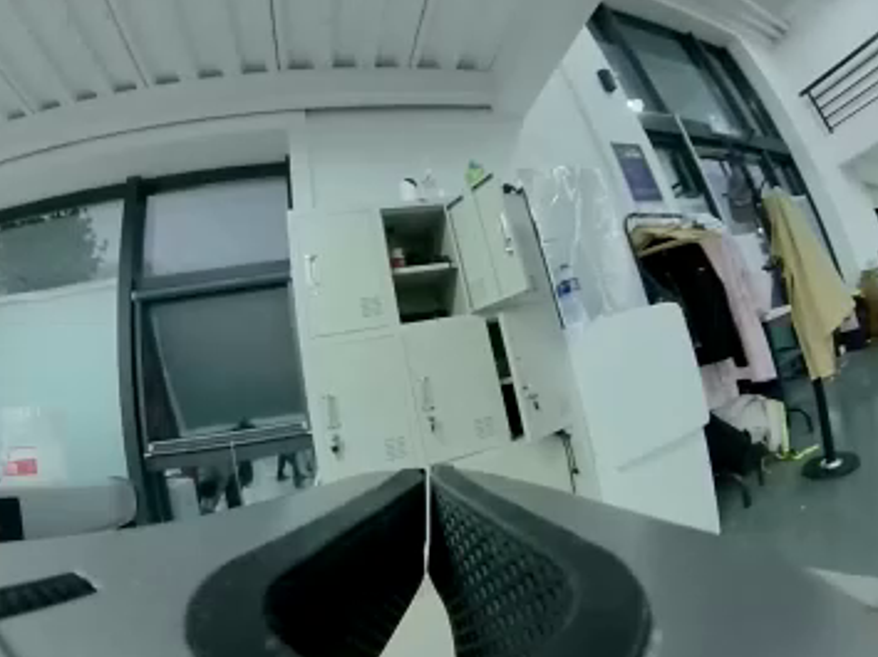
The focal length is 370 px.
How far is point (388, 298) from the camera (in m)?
1.208
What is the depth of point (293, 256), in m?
1.183
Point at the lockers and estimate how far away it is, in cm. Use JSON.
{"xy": [427, 338], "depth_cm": 119.5}
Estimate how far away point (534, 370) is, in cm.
117.4
